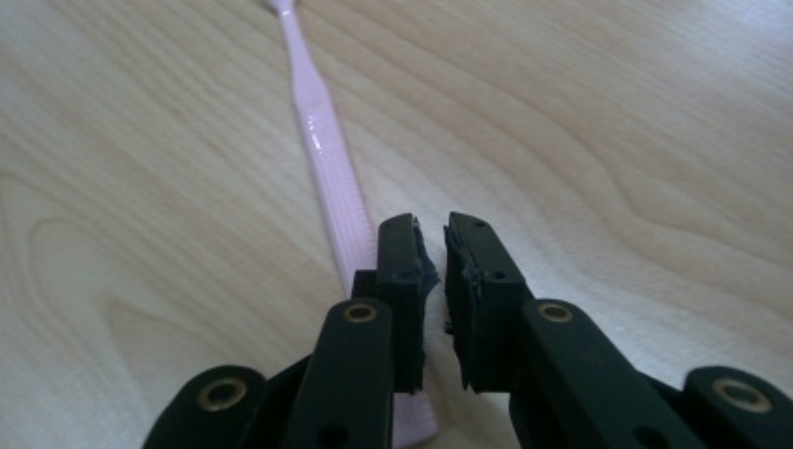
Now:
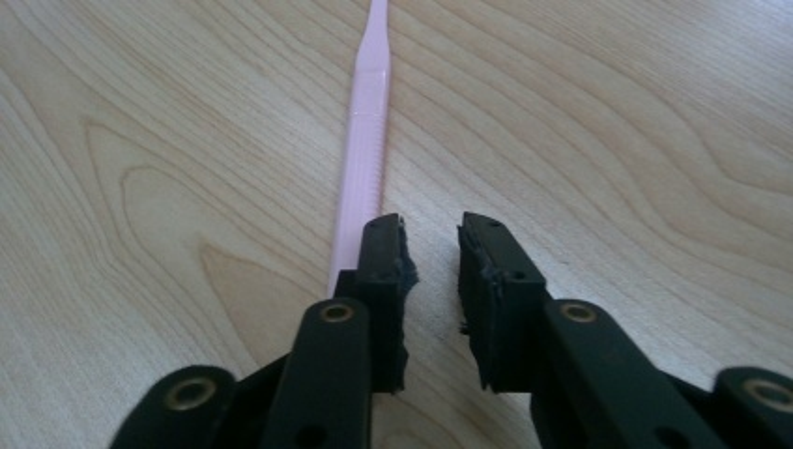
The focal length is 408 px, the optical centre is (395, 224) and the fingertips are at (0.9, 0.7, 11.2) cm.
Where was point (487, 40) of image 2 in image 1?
[405, 78]
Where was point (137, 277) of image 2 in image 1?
[41, 337]
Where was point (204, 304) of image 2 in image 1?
[109, 364]
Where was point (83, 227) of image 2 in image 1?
out of view
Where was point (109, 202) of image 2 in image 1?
[17, 258]
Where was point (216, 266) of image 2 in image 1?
[123, 324]
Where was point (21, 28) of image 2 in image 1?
out of view
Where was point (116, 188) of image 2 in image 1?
[25, 242]
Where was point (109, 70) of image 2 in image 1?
[25, 117]
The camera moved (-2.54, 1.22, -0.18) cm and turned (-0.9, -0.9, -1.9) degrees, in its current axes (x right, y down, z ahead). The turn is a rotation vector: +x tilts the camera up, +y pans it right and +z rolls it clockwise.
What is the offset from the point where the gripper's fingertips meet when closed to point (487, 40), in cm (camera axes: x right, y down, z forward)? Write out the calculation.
Match in image 1: (405, 78)
Lens distortion: small
Corrected for the turn = (405, 78) rotated by (0.9, 0.9, 1.9) degrees = (416, 71)
Shift in x = 416 - 487 = -71 px
Pixels from centre = 416 - 395 = 21 px
Depth = (focal length × move right - pixels from centre × move ahead) / shift = (408 × (-2.54) - 21 × (-0.18)) / (-71) = (-1036.32 - (-3.78)) / (-71) = -1032.54 / (-71) = 14.5 cm
Right of the camera = (x - centre x) × depth / focal length = (487 - 395) × 14.5 / 408 = 3.3 cm
Down from the camera = (y - centre y) × depth / focal length = (40 - 224) × 14.5 / 408 = -6.5 cm
Offset = (right, down, depth) - fingertips = (3.3, -6.5, 14.5) - (0.9, 0.7, 11.2) = (2.4, -7.2, 3.3) cm
Between the fingers? no
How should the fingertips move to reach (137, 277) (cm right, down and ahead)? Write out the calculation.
Match in image 1: (41, 337)
Lens distortion: small
Corrected for the turn = (41, 337) rotated by (0.9, 0.9, 1.9) degrees = (50, 317)
Shift in x = 50 - 137 = -87 px
Pixels from centre = 50 - 395 = -345 px
Depth = (focal length × move right - pixels from centre × move ahead) / shift = (408 × (-2.54) - (-345) × (-0.18)) / (-87) = (-1036.32 - 62.1) / (-87) = -1098.42 / (-87) = 12.6 cm
Right of the camera = (x - centre x) × depth / focal length = (137 - 395) × 12.6 / 408 = -8.0 cm
Down from the camera = (y - centre y) × depth / focal length = (277 - 224) × 12.6 / 408 = 1.6 cm
Offset = (right, down, depth) - fingertips = (-8.0, 1.6, 12.6) - (0.9, 0.7, 11.2) = (-8.9, 0.9, 1.4) cm
Between the fingers? no
